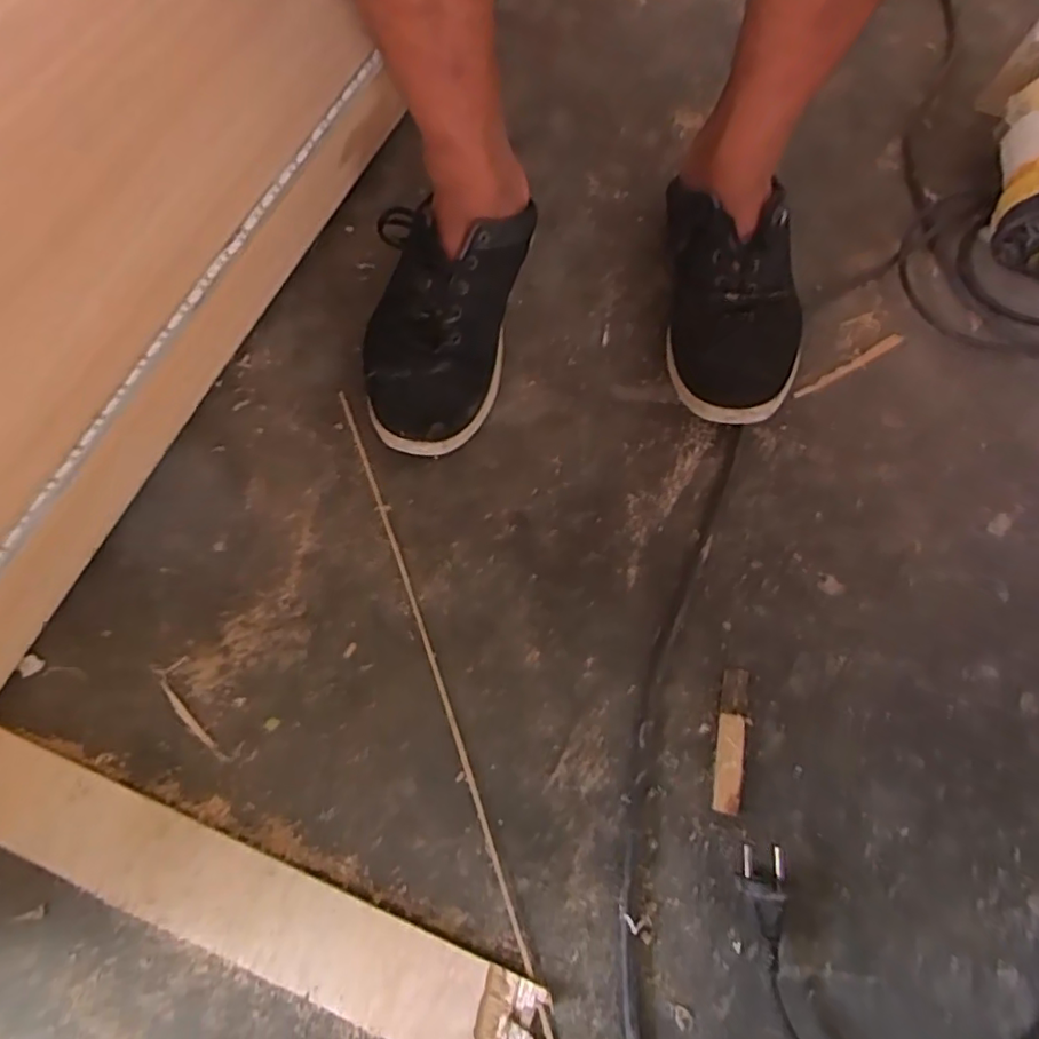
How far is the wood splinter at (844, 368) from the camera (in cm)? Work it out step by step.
Edge pixels: (796, 399), (902, 335)
Physical size ≈ 10.5 cm
Apparent size = √((902 - 796)² + (399 - 335)²) = 124 px
Focal length ≈ 690 px
Distance = focal length × physical size / apparent size = 690 × 10.5 / 124 = 58.4 cm
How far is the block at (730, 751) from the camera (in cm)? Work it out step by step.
Edge pixels: (738, 668), (723, 816)
Physical size ≈ 9.9 cm
Apparent size = √((738 - 723)² + (816 - 668)²) = 149 px
Distance = focal length × physical size / apparent size = 690 × 9.9 / 149 = 45.8 cm
